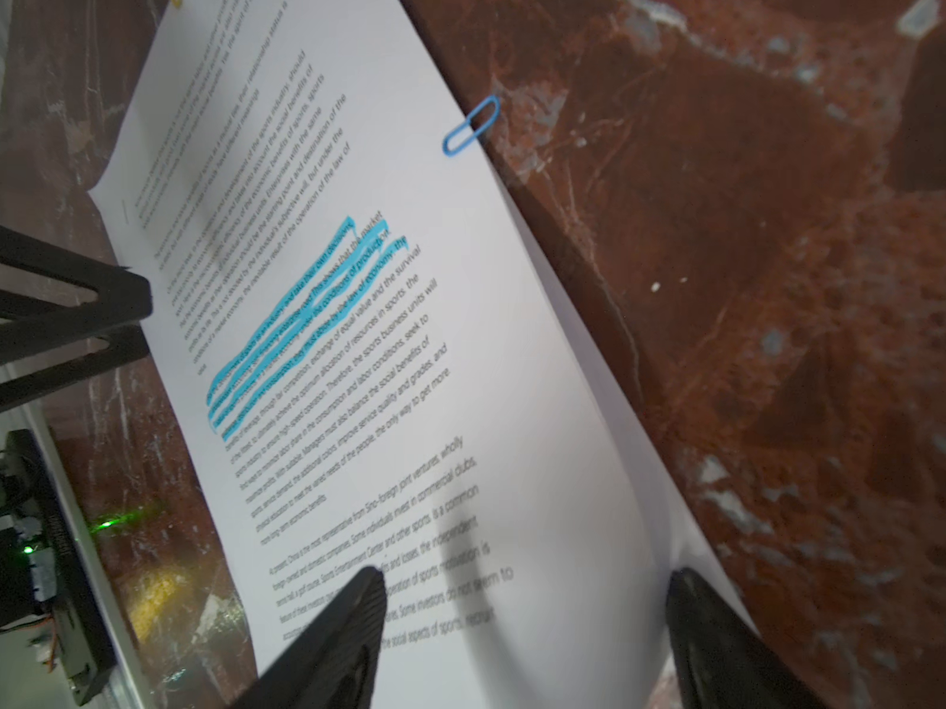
[request] Quick one: gripper-relative move to the blue paperclip at (491, 99), all three components? Give it in metres. No need to be exact. Use a full sentence.
[reply] In the tool frame, the blue paperclip at (491, 99) is offset from the fingertips by 0.01 m left, 0.10 m up and 0.07 m forward.
